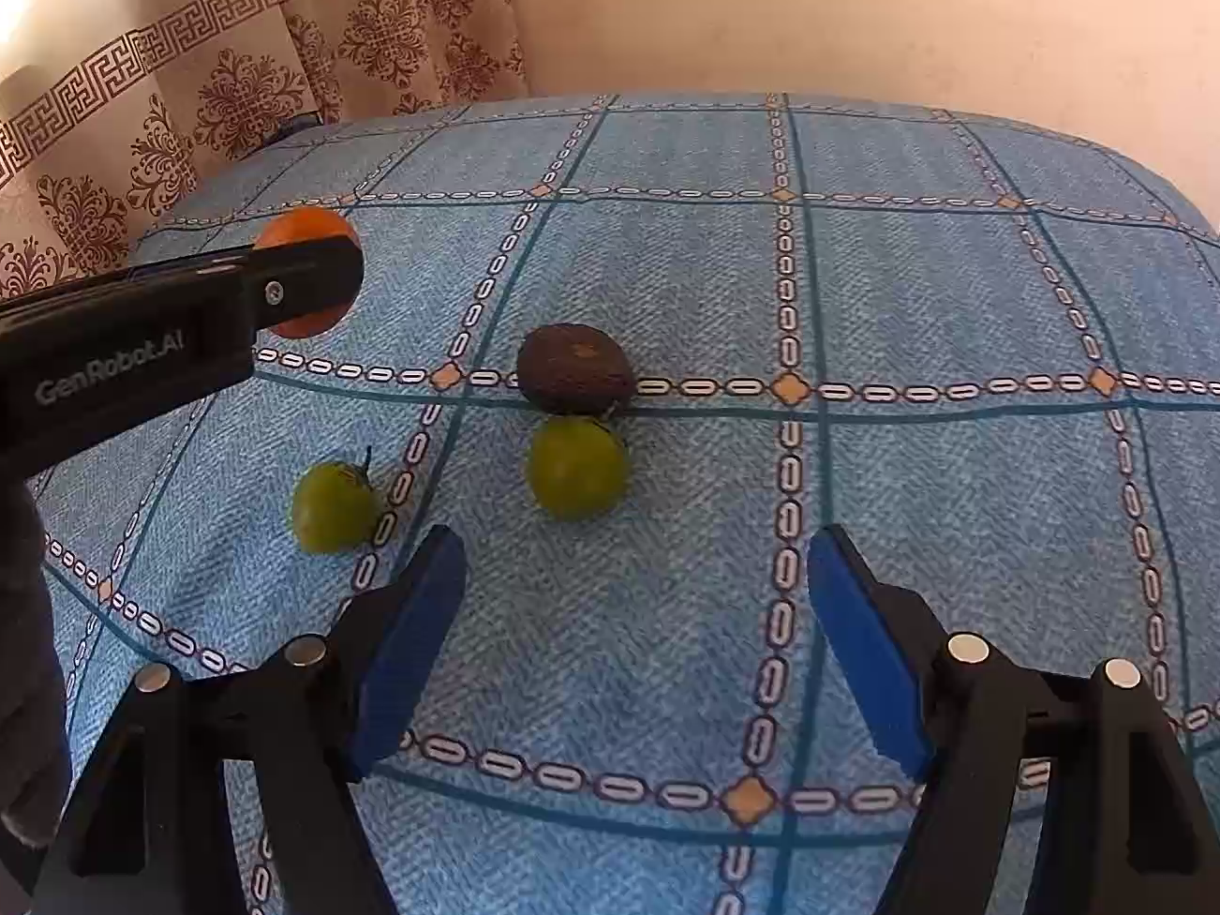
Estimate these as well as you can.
From the camera's view, which way should the green fruit near [578, 464] be slid if it is meant to get closer to the orange near [302, 222] sideways: left or right? -> left
To make the dark fruit near [572, 370] bump the orange near [302, 222] by a sideways shove, should the shove go rightward or leftward, as the camera sees it? -> leftward
To put a marker next to the green fruit near [578, 464] on the side nearest the green tomato near [334, 515], should it go on the right or left of the green fruit near [578, 464] in the photo? -> left
If the image were flipped so that left becomes right, which side of the dark fruit near [572, 370] would the green tomato near [334, 515] be on, left or right? -> right
